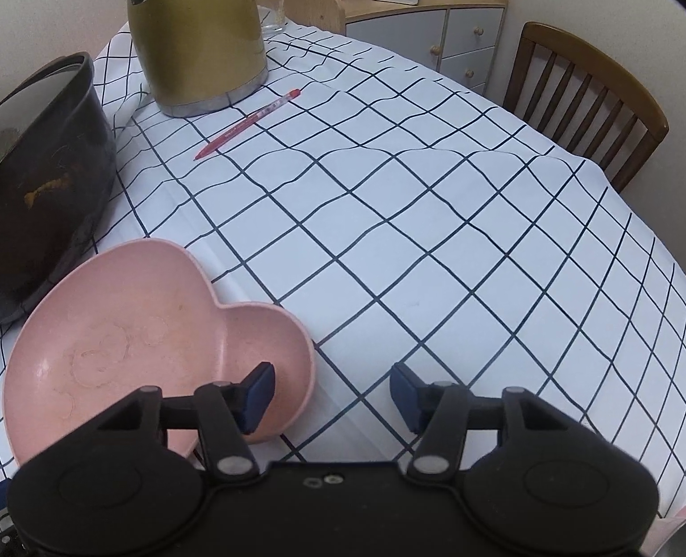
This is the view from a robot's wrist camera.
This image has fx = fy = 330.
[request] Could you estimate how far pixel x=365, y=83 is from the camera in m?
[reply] Approximately 0.312m.
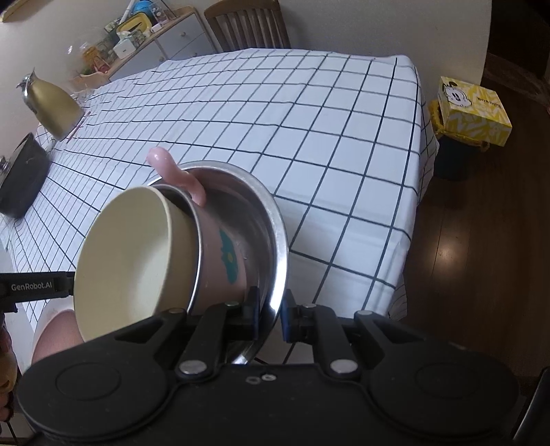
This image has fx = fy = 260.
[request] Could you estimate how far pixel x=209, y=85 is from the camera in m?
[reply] Approximately 0.390m.
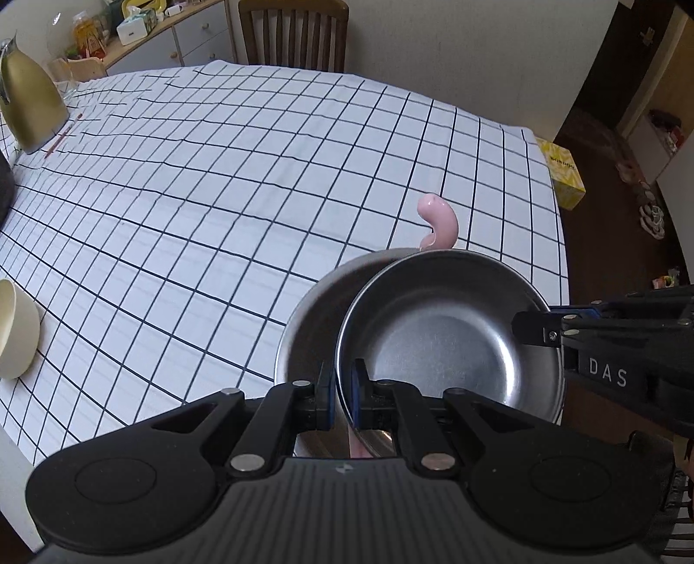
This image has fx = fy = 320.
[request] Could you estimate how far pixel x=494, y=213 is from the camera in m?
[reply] Approximately 0.325m.
